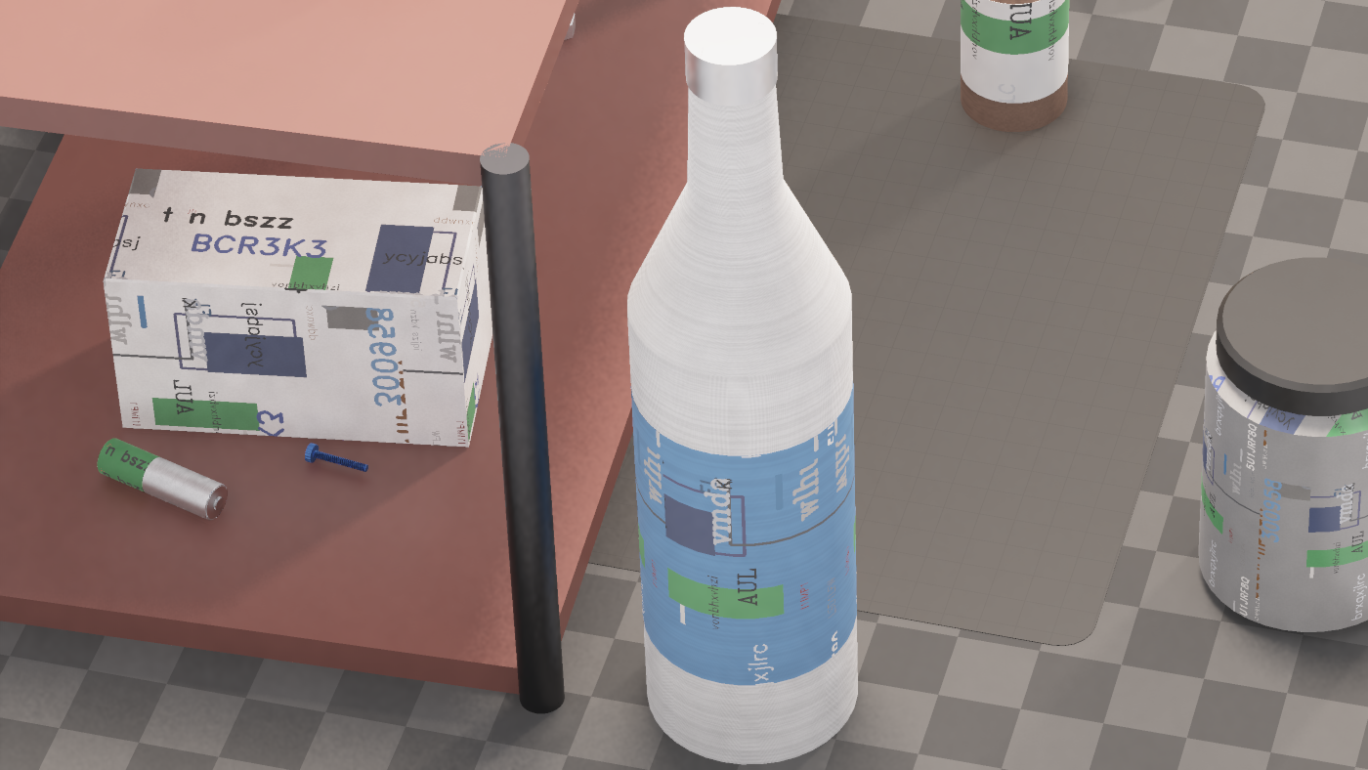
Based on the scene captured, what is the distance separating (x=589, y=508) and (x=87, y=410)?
0.655 feet

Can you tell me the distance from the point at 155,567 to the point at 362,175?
9.02 inches

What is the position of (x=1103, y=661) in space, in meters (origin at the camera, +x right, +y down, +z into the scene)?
(0.151, 0.100, 2.047)

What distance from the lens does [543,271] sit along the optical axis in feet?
7.199

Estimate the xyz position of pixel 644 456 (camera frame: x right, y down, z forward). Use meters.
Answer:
(-0.014, 0.025, 1.943)

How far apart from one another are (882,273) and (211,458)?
277 millimetres

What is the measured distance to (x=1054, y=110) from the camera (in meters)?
2.269

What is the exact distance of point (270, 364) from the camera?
210.4 cm

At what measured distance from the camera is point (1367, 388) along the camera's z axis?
6.476ft

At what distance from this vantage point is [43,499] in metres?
2.108

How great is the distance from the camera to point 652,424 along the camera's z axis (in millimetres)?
1925

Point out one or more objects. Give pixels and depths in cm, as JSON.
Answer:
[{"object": "bolt", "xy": [315, 454], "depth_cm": 211.5}, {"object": "bottle", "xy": [744, 431], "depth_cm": 190.6}]

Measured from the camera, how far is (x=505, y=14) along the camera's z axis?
1928mm

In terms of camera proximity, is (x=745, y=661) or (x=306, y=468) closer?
(x=745, y=661)

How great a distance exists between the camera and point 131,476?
2.102m

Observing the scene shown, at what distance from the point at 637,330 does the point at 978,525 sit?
0.793 feet

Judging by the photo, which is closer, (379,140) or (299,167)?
(379,140)
